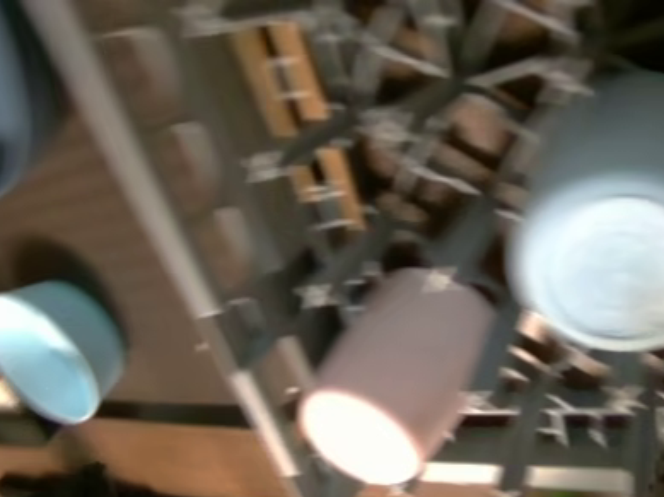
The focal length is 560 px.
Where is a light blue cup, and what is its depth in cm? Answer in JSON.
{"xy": [28, 352], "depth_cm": 47.6}
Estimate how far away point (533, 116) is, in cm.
22.8
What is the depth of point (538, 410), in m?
0.277
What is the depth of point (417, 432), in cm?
22.8
